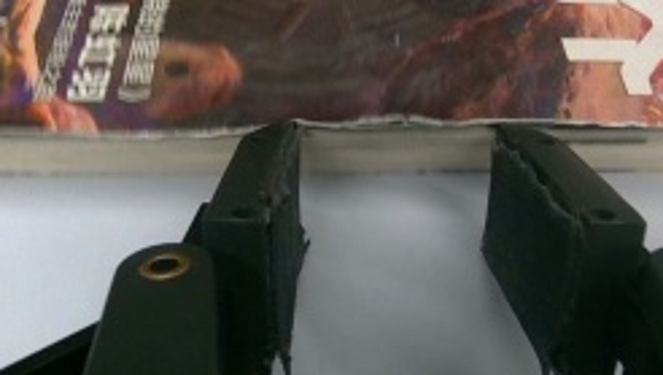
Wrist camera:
3D distance between the spot at pixel [39, 49] and the spot at pixel [249, 203] (inches) = 3.0
far object the spot at pixel [79, 249] vs the spot at pixel [532, 195] = spot at pixel [79, 249]
the spot at pixel [82, 314] distance from viewpoint (inches) = 4.1
camera-to-spot at pixel [163, 58] distance (inches) = 4.6
measured depth of the spot at pixel [548, 260] (inches) = 2.9
